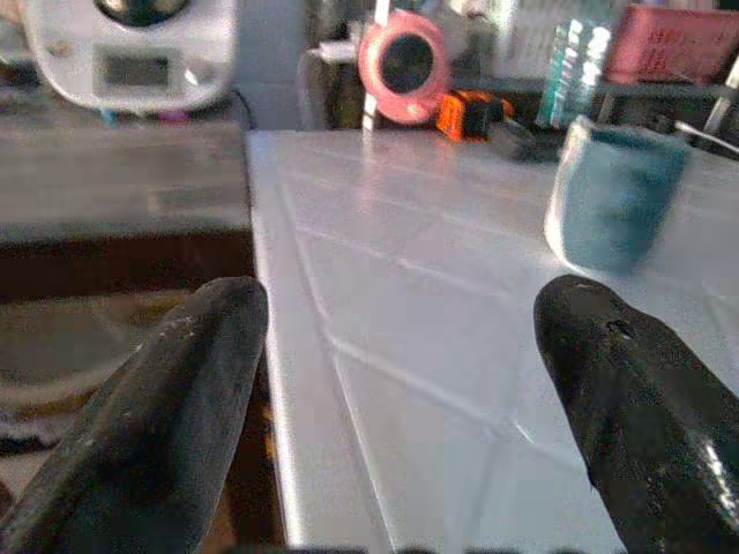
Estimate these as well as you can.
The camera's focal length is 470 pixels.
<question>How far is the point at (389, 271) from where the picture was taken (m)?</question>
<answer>Roughly 0.334 meters.</answer>
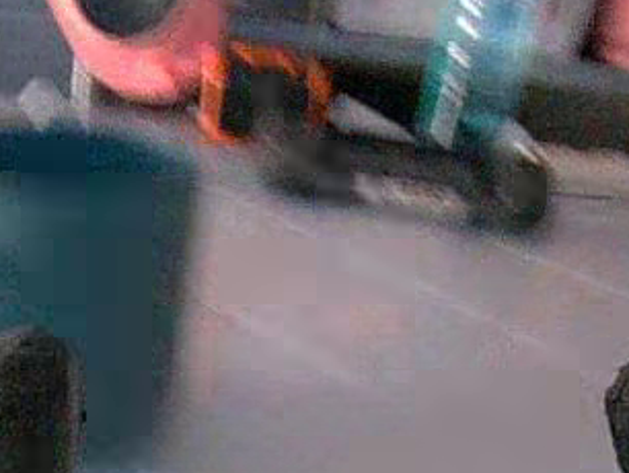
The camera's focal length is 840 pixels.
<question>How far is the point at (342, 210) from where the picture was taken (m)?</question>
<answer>Roughly 0.519 meters.</answer>
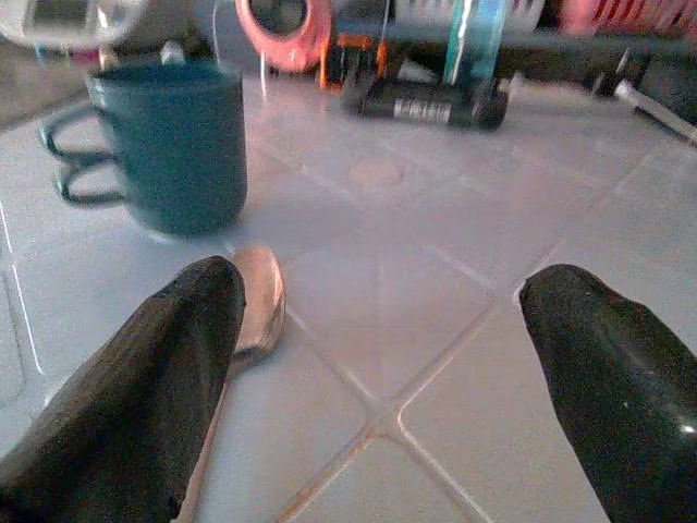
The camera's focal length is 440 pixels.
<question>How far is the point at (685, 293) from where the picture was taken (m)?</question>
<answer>Roughly 0.249 meters.</answer>
